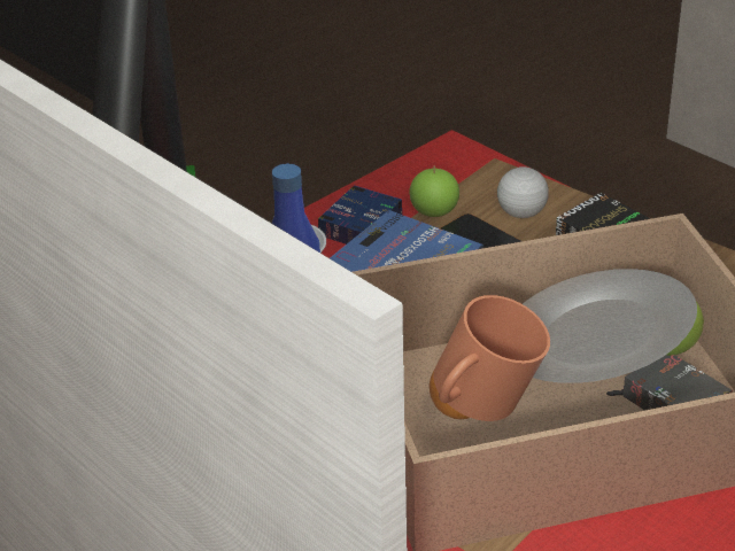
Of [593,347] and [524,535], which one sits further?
[593,347]

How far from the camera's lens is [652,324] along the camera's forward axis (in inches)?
55.67

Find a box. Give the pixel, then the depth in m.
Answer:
(356,212), 1.735 m

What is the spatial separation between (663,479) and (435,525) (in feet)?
0.752

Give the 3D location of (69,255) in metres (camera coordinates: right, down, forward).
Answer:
(-0.209, -0.014, 0.967)

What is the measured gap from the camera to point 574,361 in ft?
4.589

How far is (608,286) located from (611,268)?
73mm

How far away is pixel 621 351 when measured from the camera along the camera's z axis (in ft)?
4.555

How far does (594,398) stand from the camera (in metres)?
1.476

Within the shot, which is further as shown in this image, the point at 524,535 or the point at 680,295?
the point at 680,295

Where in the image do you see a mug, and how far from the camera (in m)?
[486,372], 1.309 m

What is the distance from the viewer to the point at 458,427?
1446mm

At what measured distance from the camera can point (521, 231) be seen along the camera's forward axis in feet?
5.707

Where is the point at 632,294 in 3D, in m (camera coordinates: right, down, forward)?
(0.281, 0.020, 1.467)

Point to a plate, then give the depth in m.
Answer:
(611, 323), 1.438 m

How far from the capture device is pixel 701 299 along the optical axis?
4.992ft

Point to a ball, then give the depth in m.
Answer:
(523, 192), 1.719 m

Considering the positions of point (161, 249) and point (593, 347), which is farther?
point (593, 347)

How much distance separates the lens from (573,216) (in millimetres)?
1649

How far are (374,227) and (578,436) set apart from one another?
0.485 meters

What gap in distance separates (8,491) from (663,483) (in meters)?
0.630
